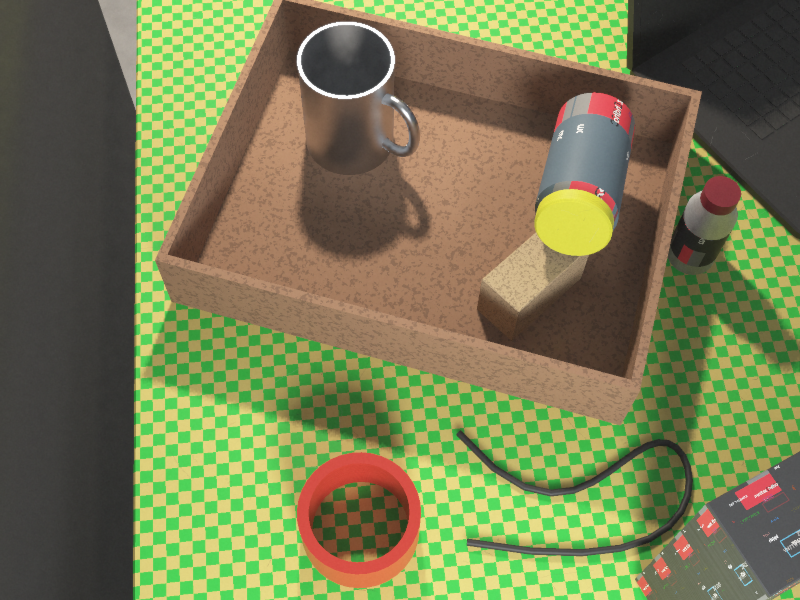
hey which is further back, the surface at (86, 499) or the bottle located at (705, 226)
the surface at (86, 499)

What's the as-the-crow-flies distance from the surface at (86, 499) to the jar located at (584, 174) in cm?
58.5 cm

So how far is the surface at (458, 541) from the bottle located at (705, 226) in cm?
32.9 cm

